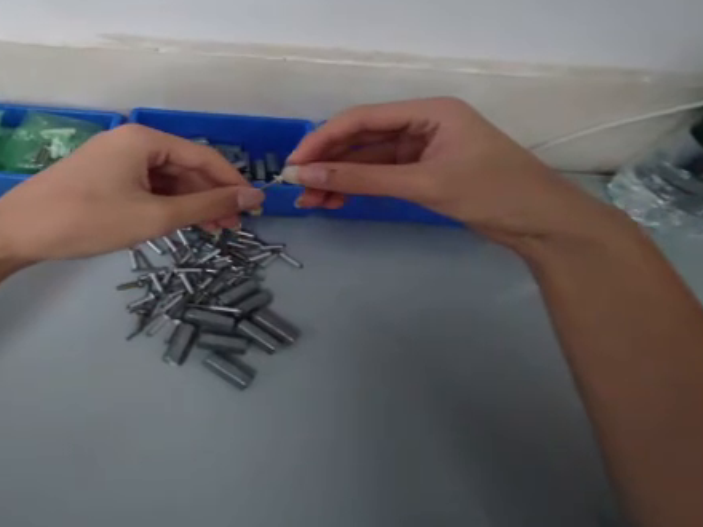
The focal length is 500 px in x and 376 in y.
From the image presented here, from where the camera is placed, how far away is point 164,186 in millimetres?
264

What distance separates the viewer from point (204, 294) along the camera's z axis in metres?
0.326

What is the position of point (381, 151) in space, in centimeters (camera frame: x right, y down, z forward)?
(1.9, -7.9, 28.8)

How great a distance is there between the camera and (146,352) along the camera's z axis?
0.297 m

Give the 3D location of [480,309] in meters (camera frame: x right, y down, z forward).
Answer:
(0.075, 0.033, 0.386)

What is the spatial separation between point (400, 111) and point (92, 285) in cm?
22.7

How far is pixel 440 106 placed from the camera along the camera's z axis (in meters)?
0.250

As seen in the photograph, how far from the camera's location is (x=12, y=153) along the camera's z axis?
0.953ft

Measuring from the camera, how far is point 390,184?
0.815ft

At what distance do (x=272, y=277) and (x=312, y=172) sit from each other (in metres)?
0.129

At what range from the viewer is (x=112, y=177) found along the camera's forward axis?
0.648 feet

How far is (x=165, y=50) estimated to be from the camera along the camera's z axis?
0.955 feet

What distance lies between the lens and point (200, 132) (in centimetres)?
36.6

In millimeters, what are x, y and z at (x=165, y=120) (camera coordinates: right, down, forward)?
(-133, -136, 350)
